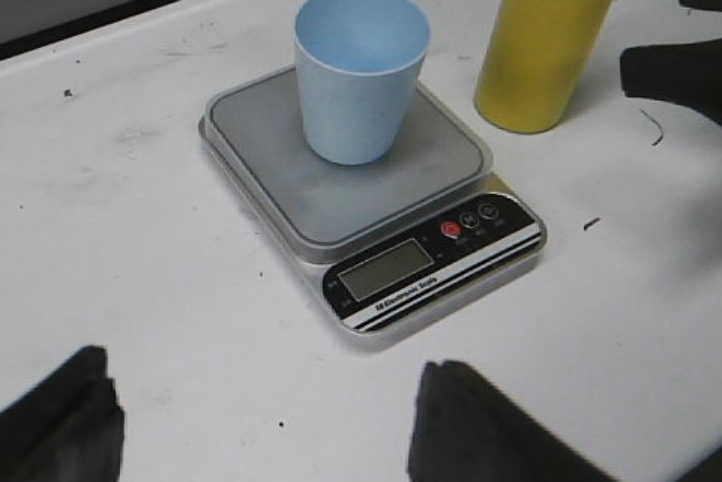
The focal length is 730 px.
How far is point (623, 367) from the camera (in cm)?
41.1
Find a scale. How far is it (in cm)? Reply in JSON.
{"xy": [401, 239], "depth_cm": 43.5}
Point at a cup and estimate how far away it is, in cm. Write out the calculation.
Location: (361, 33)
Edges: (297, 75), (416, 75)
Size in pixels = 416 - 297 = 119 px
Real size ≈ 6.5 cm
Distance from the camera = focal length · real size / size in pixels = 730 · 6.5 / 119 = 39.9 cm
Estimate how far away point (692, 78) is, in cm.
37.7
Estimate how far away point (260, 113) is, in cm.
47.8
